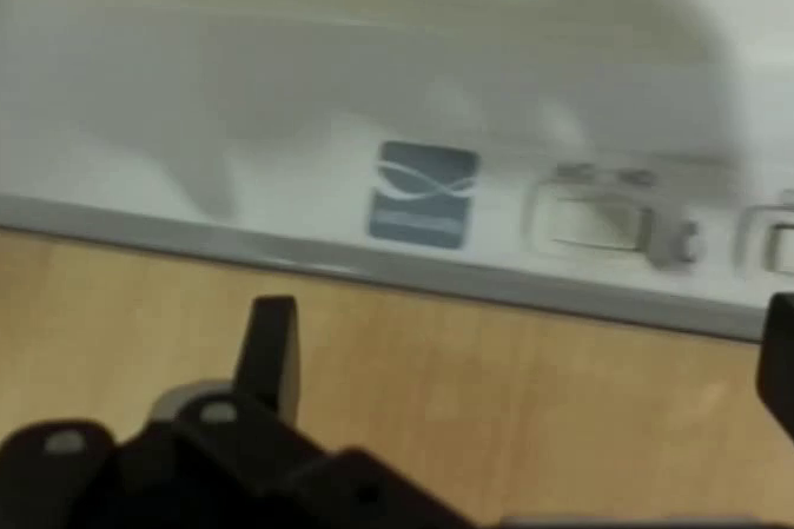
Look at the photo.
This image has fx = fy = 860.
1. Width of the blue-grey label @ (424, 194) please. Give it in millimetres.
Best guess: 22 millimetres.
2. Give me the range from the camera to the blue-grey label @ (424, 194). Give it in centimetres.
It's 19.8 centimetres away.
